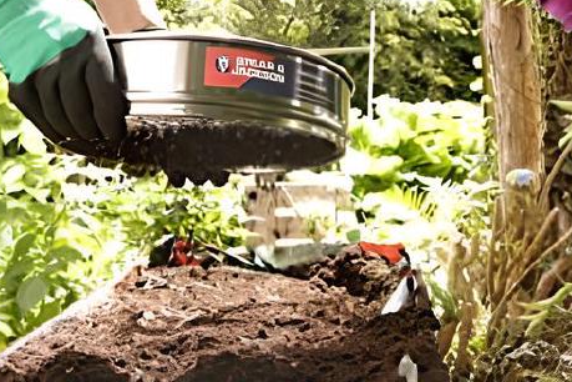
The segment joining the round metal garden sieve seen at 226,106 and the rough wooden stake seen at 511,116 has a length of 124 cm.
The round metal garden sieve seen at 226,106 has a depth from the camera of 171 cm.
Given the rough wooden stake seen at 511,116 and the green gardening glove seen at 49,53, the farther one from the lens is the rough wooden stake.
